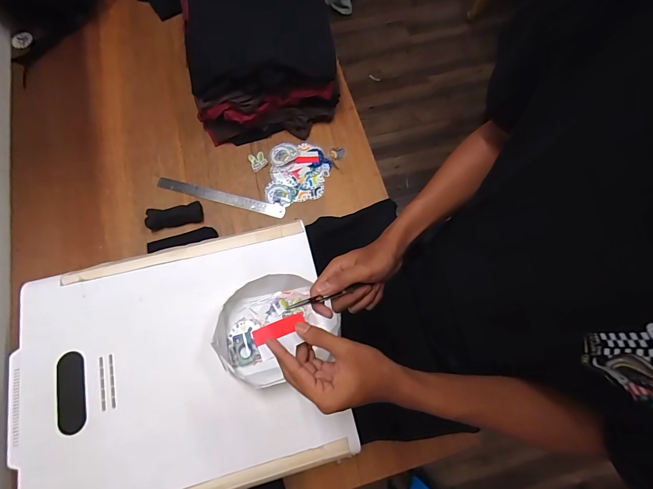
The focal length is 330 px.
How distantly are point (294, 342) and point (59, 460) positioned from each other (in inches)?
17.07

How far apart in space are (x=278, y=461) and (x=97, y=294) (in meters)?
0.404

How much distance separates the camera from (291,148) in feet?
2.758

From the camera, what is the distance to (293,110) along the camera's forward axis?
32.92 inches

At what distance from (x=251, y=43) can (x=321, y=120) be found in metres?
0.693

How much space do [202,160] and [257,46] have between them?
0.754 m

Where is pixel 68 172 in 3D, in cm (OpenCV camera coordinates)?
(-63.2, -17.6, 80.3)

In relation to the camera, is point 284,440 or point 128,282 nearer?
point 284,440

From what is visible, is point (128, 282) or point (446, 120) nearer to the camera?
point (128, 282)

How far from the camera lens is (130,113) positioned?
86.8 centimetres

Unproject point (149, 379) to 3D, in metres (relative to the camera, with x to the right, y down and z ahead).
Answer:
(-0.283, 0.216, 0.525)

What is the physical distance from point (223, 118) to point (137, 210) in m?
0.299

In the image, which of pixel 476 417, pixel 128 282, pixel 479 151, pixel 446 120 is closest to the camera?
pixel 476 417

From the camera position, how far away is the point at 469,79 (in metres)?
1.917

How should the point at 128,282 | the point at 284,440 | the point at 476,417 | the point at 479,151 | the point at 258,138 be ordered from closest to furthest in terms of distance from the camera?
the point at 476,417, the point at 479,151, the point at 284,440, the point at 128,282, the point at 258,138

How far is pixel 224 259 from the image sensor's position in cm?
58.4

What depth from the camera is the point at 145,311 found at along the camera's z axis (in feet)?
1.819

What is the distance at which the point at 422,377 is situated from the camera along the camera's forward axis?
1.203 ft

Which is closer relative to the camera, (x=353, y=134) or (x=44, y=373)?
(x=44, y=373)

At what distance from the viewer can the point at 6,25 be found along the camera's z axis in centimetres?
92.6

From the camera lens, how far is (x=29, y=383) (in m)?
0.520

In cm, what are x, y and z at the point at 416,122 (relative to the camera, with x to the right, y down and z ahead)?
(48.9, -66.2, 178.0)

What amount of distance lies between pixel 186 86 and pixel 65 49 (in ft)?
1.271
